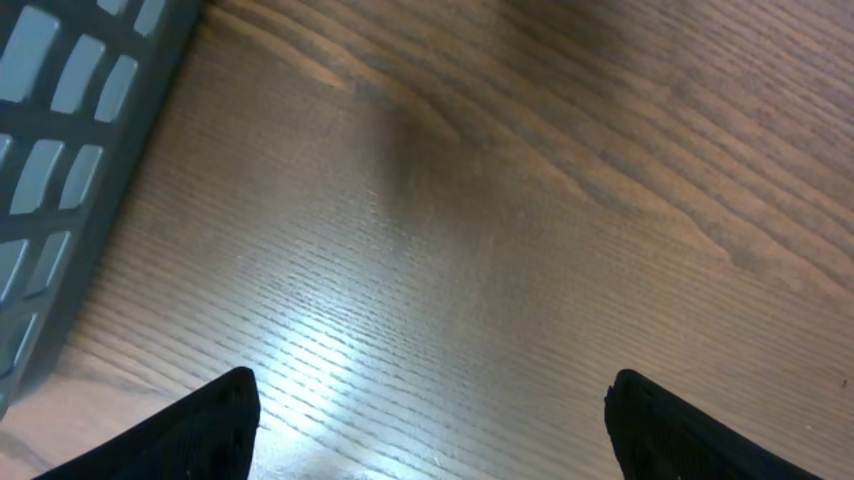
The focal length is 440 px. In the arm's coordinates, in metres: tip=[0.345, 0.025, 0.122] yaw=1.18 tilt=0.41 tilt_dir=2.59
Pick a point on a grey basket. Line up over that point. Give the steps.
Grey basket: at (90, 58)
Going straight down, the gripper lands at: (410, 290)
Gap right in the image ≈ -0.108 m
Gap up in the image ≈ 0.090 m
Image right, in the arm's axes = (cos(yaw), sin(yaw)) = (cos(1.18), sin(1.18)) = (0.381, 0.925)
Image up, in the arm's axes = (-sin(yaw), cos(yaw)) = (-0.925, 0.381)
Move = gap right * image right + gap up * image up = -0.108 * (0.381, 0.925) + 0.090 * (-0.925, 0.381) = (-0.124, -0.066) m
Goal = tip + move = (0.345, 0.025) + (-0.124, -0.066) = (0.221, -0.041) m
Distance to move = sqrt((-0.124)^2 + (-0.066)^2) = 0.140 m
Already lined up (within 0.02 m)? 0.140 >= 0.02, so no
